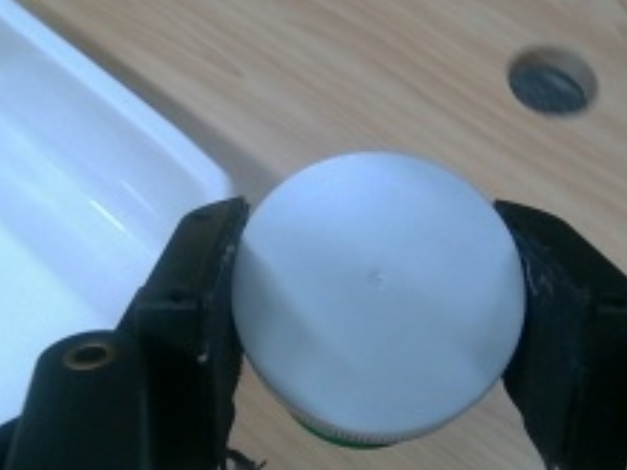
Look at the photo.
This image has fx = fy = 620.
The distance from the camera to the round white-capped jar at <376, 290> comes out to 8.5 centimeters.
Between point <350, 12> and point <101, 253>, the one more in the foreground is point <101, 253>.
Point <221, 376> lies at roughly 7.8 centimeters from the camera.
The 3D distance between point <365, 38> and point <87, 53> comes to 16.3 centimeters.
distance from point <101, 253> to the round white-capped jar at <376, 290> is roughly 24.9 centimeters
